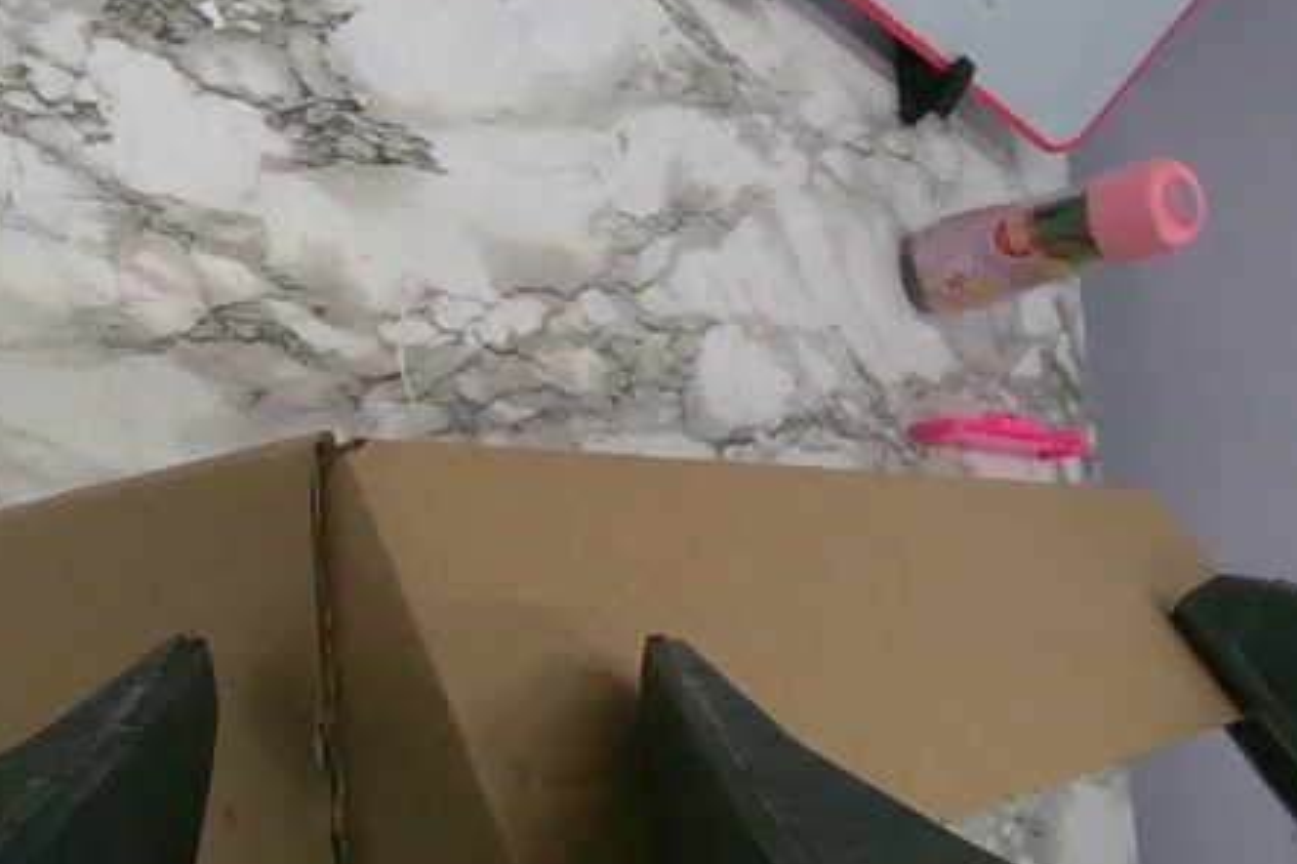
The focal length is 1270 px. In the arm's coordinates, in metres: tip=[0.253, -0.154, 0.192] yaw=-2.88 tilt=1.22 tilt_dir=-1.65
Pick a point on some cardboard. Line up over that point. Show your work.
Cardboard: pixel (423, 590)
Where the gripper would land: (421, 663)
Gap right in the image ≈ -0.006 m
Gap up in the image ≈ 0.007 m
Image right, in the arm's axes = (cos(yaw), sin(yaw)) = (cos(-2.88), sin(-2.88)) = (-0.966, -0.259)
Image up, in the arm's axes = (-sin(yaw), cos(yaw)) = (0.259, -0.966)
Move = gap right * image right + gap up * image up = -0.006 * (-0.966, -0.259) + 0.007 * (0.259, -0.966) = (0.008, -0.005) m
Target = tip + move = (0.253, -0.154) + (0.008, -0.005) = (0.261, -0.159) m
Length of the move = sqrt(0.008^2 + (-0.005)^2) = 0.009 m
Lined up before moving (within 0.02 m)? 0.009 < 0.02, so yes
